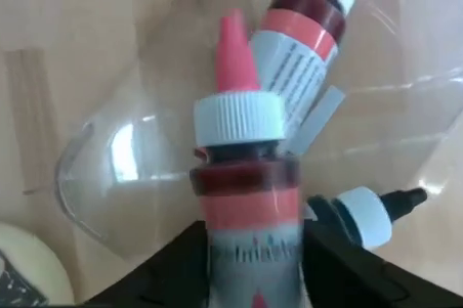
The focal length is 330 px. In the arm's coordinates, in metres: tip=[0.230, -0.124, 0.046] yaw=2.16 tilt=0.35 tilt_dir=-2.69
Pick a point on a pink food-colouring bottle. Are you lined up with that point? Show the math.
Pink food-colouring bottle: at (245, 182)
Where the gripper would land: (261, 238)
Gap right in the picture ≈ -0.007 m
Gap up in the picture ≈ 0.019 m
Picture right, in the arm's axes = (cos(yaw), sin(yaw)) = (cos(2.16), sin(2.16)) = (-0.556, 0.831)
Picture up, in the arm's axes = (-sin(yaw), cos(yaw)) = (-0.831, -0.556)
Move = gap right * picture right + gap up * picture up = -0.007 * (-0.556, 0.831) + 0.019 * (-0.831, -0.556) = (-0.012, -0.016) m
Goal = tip + move = (0.230, -0.124) + (-0.012, -0.016) = (0.218, -0.140) m
Distance to move = sqrt((-0.012)^2 + (-0.016)^2) = 0.02000 m
Lined up (within 0.02 m)? 0.02000 >= 0.02, so no
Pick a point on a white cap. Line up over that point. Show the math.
White cap: at (361, 201)
Where the gripper would land: (261, 238)
Gap right in the picture ≈ 0.045 m
Gap up in the picture ≈ 0.010 m
Picture right, in the arm's axes = (cos(yaw), sin(yaw)) = (cos(2.16), sin(2.16)) = (-0.556, 0.831)
Picture up, in the arm's axes = (-sin(yaw), cos(yaw)) = (-0.831, -0.556)
Move = gap right * picture right + gap up * picture up = 0.045 * (-0.556, 0.831) + 0.010 * (-0.831, -0.556) = (-0.033, 0.032) m
Goal = tip + move = (0.230, -0.124) + (-0.033, 0.032) = (0.197, -0.092) m
Distance to move = sqrt((-0.033)^2 + 0.032^2) = 0.046 m
Already lined up (within 0.02 m)? 0.046 >= 0.02, so no
